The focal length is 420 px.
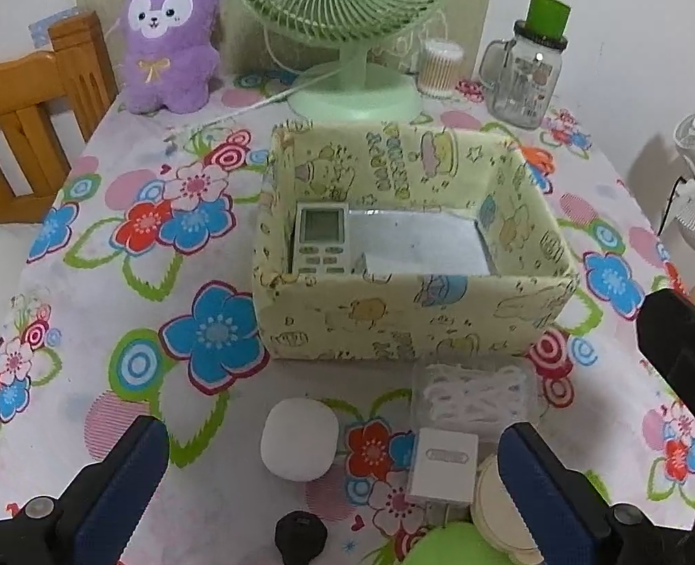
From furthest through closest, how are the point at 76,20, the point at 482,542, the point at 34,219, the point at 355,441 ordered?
the point at 34,219
the point at 76,20
the point at 355,441
the point at 482,542

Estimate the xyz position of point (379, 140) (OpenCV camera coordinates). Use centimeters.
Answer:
(2.6, -11.1, 31.5)

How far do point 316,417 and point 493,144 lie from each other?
0.251m

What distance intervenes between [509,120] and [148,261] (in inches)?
18.63

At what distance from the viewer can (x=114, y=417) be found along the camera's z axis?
0.254 meters

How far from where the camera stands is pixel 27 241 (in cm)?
42.6

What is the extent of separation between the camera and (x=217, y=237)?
359mm

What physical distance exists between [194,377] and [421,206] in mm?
236

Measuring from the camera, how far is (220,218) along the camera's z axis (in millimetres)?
373

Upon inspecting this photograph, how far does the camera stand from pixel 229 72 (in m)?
0.557

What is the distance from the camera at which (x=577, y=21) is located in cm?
50.5

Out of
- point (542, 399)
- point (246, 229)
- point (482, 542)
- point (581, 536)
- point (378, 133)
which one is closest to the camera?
point (581, 536)

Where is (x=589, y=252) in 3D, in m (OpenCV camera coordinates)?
(0.249, -0.033, 0.382)

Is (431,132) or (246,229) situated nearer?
(431,132)

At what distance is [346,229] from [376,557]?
9.49 inches

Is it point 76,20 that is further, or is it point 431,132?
point 76,20

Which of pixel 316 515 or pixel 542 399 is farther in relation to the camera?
pixel 542 399

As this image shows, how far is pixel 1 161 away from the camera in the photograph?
571 millimetres

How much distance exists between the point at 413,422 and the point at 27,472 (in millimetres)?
284

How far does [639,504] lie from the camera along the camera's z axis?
23.2cm

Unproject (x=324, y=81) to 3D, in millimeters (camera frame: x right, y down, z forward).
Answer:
(-27, -259, 496)

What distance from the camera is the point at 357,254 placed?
1.121 ft
